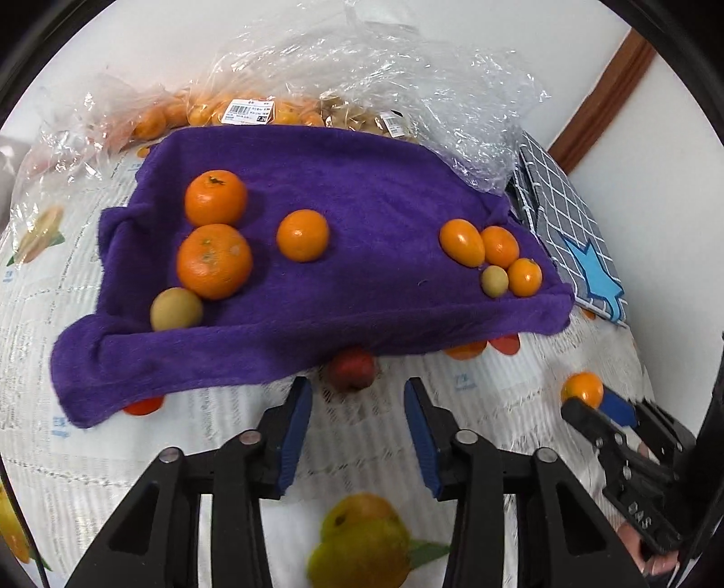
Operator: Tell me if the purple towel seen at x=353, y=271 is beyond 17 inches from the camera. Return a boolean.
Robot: false
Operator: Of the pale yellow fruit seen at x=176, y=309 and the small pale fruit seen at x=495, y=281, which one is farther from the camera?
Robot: the small pale fruit
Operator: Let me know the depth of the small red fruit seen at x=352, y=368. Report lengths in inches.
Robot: roughly 5.0 inches
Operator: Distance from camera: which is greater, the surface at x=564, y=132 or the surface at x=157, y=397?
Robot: the surface at x=564, y=132
